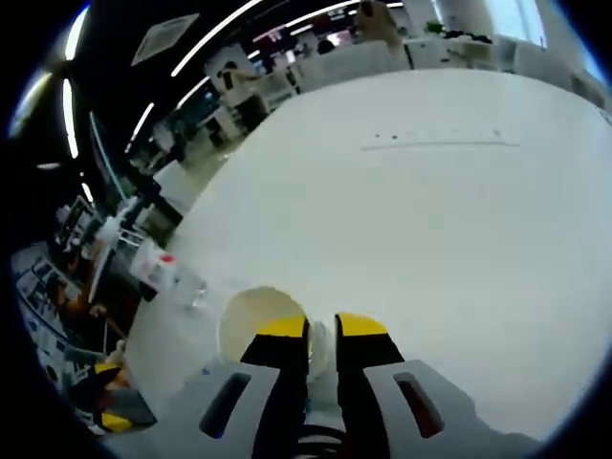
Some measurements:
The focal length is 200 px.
- Of the two, the spot at pixel (341,331) and the spot at pixel (386,162), which is closest to the camera? Tell me briefly.
- The spot at pixel (341,331) sits closer.
- Say which is more distant from the camera: the spot at pixel (451,255) or the spot at pixel (158,122). Tell me briefly.
- The spot at pixel (158,122) is the more distant one.
- At what distance from the camera does the spot at pixel (177,154) appear? (Unit: millimetres) Tell me briefly.
- Roughly 3510 millimetres.
